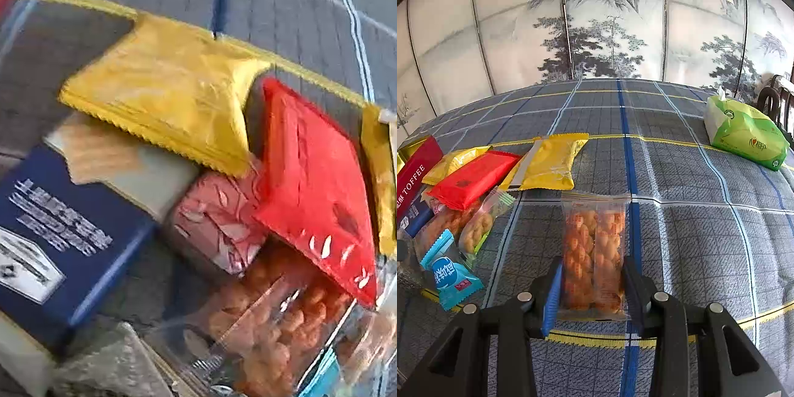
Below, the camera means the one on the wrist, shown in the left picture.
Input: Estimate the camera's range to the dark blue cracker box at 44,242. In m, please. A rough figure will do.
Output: Close to 0.14 meters.
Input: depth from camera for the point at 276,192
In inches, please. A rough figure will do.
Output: It's roughly 6 inches from the lens.
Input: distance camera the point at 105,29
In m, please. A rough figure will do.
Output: Looks like 0.21 meters.
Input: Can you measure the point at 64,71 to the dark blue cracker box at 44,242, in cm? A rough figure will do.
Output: Straight line: 9 centimeters.
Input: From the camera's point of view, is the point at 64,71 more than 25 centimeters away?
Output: No.
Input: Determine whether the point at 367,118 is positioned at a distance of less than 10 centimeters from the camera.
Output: No.
